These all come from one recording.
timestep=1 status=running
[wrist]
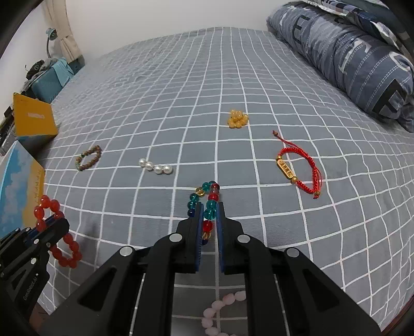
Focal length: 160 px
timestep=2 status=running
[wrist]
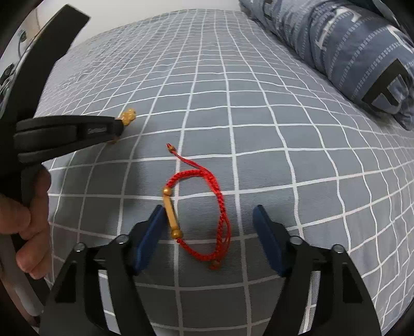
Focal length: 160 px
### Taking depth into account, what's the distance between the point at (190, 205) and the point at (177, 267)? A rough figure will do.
2 inches.

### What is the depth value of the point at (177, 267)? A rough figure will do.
4 inches.

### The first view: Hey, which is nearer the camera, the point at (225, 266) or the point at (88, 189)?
The point at (225, 266).

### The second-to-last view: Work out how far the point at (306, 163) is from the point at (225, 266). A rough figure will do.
7 inches.

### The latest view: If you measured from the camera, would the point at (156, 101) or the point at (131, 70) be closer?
The point at (156, 101).

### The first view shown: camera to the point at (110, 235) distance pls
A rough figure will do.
6 inches.

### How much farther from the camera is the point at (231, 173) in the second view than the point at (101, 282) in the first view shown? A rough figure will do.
3 inches.

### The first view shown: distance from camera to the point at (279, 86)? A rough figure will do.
13 inches.

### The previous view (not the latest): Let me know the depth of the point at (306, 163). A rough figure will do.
7 inches.

